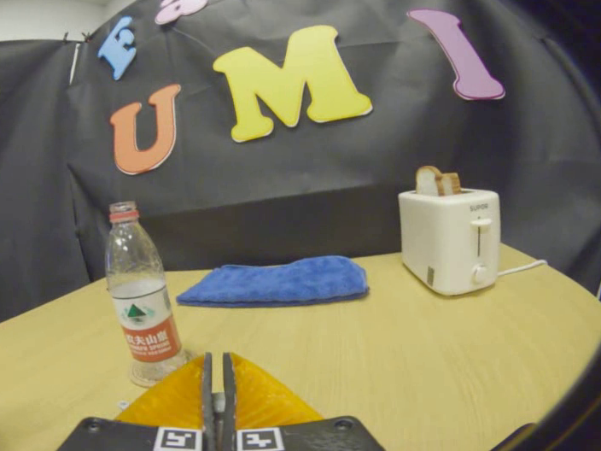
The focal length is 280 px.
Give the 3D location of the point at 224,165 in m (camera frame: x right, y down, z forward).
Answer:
(-0.202, -0.196, 0.756)

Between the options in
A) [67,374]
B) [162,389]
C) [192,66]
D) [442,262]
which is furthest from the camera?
[192,66]

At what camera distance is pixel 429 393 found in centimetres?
20.5

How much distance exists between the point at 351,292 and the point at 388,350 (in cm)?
17.8

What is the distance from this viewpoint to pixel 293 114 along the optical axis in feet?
2.217

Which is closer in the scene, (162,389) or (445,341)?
(162,389)

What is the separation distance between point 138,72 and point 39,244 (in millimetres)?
876

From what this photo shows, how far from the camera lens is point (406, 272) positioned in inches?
21.91

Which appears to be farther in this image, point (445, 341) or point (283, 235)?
point (283, 235)

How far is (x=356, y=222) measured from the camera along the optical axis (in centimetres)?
69.8

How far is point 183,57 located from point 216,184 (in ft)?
1.774

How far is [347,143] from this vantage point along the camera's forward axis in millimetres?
647

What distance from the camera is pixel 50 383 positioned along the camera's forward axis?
0.657ft

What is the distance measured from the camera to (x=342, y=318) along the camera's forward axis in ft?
1.328

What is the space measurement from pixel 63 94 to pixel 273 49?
101.6 cm

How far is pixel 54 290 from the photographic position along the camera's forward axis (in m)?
0.762

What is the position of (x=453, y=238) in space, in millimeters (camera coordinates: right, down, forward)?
(241, 15, 390)

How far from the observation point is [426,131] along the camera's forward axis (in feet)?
1.898

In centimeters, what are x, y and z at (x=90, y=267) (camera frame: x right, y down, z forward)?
(-88.3, 19.1, 94.0)

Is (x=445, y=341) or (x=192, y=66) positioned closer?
(x=445, y=341)

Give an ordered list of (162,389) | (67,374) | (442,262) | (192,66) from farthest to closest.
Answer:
1. (192,66)
2. (442,262)
3. (67,374)
4. (162,389)

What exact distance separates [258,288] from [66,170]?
1042 millimetres

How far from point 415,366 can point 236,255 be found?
64.7 centimetres
